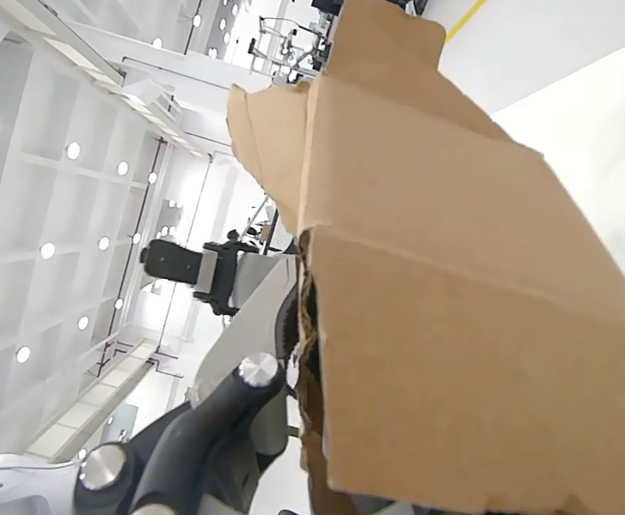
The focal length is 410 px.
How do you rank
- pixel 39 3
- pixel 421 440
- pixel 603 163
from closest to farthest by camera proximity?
pixel 421 440 < pixel 603 163 < pixel 39 3

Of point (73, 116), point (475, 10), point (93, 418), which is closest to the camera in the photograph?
point (475, 10)

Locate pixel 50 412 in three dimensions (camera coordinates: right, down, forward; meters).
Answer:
(-3.564, 2.102, 5.495)

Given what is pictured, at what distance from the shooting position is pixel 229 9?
5673 millimetres

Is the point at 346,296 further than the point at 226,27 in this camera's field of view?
No

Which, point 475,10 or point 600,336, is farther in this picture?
point 475,10

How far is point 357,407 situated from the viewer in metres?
0.06

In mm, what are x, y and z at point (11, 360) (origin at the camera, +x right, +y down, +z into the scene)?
(-3602, 1225, 4834)

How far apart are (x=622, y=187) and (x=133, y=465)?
1.192 ft

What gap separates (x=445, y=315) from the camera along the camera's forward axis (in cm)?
7.2

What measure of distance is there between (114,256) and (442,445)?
276.40 inches

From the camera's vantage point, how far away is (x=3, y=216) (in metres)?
4.34

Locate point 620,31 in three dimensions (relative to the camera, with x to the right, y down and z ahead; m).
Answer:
(0.835, -0.617, 1.005)

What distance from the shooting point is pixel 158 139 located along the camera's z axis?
6717 mm

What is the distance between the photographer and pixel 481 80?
173.9 centimetres

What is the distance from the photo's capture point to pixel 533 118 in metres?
0.43

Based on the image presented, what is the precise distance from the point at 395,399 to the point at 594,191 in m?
0.35

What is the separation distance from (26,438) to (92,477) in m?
6.66

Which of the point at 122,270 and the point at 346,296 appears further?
the point at 122,270

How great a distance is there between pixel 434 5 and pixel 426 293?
3.14 metres

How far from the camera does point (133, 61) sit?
461.5 cm

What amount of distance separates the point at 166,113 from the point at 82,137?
1093 millimetres

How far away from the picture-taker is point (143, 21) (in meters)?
5.34
